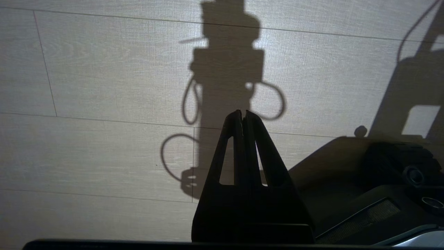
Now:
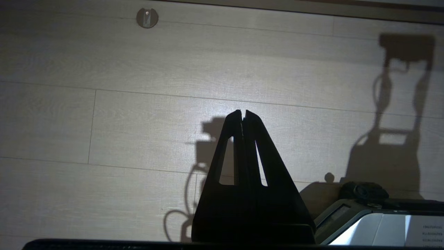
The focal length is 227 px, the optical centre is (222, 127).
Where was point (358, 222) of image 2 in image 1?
[414, 238]
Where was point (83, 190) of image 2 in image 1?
[61, 146]
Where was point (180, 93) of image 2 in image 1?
[162, 15]
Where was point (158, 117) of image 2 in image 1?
[135, 54]
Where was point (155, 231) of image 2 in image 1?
[152, 186]
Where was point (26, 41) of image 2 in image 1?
out of view
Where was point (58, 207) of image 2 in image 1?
[38, 163]
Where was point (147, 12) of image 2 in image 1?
out of view
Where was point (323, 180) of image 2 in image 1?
[352, 134]
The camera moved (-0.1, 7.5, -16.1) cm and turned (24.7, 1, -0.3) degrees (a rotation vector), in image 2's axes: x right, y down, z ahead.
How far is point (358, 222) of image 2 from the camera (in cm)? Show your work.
Same point in image 1: (414, 238)
Lens distortion: small
Without the rotation = (414, 238) rotated by (-24.7, -1, 0.3) degrees = (484, 402)
Parallax in y = 402 - 222 = 180 px
Pixels from centre = 402 - 127 = 275 px
Depth = (focal length · move down - pixels from centre · move ahead) / parallax = (227 · 7.5 - 275 · (-16.1)) / 180 = (1702.5 - (-4427.5)) / 180 = 6130 / 180 = 34.1 cm
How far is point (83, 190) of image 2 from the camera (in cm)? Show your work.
Same point in image 1: (61, 146)
Lens distortion: small
Without the rotation = (61, 146) rotated by (-24.7, -1, 0.3) degrees = (31, 255)
Parallax in y = 255 - 190 = 65 px
Pixels from centre = 255 - 127 = 128 px
Depth = (focal length · move down - pixels from centre · move ahead) / parallax = (227 · 7.5 - 128 · (-16.1)) / 65 = (1702.5 - (-2060.8)) / 65 = 3763.3 / 65 = 57.9 cm
